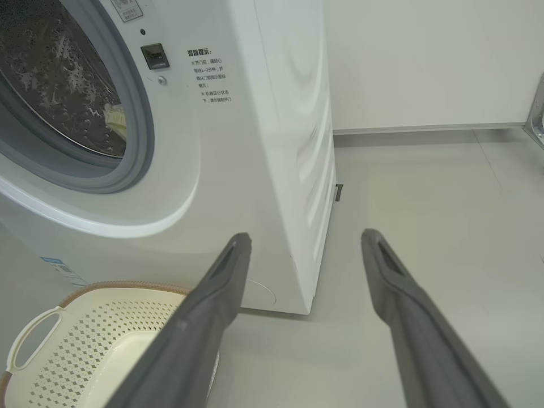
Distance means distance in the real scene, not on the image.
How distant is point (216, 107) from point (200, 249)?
0.25 m

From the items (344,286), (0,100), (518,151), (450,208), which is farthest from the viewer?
(518,151)

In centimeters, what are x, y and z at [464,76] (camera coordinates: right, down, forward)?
(54.6, -36.3, 73.5)

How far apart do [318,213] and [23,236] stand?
1.901ft

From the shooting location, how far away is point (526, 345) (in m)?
0.41

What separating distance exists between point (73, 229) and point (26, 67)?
0.28 m

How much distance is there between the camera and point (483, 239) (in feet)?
1.89

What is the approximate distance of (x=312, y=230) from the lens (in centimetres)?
50.6

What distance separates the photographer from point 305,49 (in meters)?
0.41

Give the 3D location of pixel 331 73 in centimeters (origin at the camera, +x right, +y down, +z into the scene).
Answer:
(17.5, -38.4, 81.4)

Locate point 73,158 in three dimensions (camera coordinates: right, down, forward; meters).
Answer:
(-0.317, -0.074, 0.488)

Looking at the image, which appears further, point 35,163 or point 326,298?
point 326,298

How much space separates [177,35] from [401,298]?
0.26 metres

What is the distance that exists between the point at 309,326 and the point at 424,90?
72.9cm

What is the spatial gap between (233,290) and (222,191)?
0.877 feet

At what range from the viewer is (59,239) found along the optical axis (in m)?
0.56

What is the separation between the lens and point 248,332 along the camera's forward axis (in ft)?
1.79

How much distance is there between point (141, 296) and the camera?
53.2 centimetres

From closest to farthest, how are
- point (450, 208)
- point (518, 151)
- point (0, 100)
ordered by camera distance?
point (0, 100) < point (450, 208) < point (518, 151)

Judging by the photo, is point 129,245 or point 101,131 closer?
point 129,245

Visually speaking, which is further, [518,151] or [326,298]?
[518,151]

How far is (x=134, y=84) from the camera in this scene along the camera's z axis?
0.992ft

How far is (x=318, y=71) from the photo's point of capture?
0.50 metres
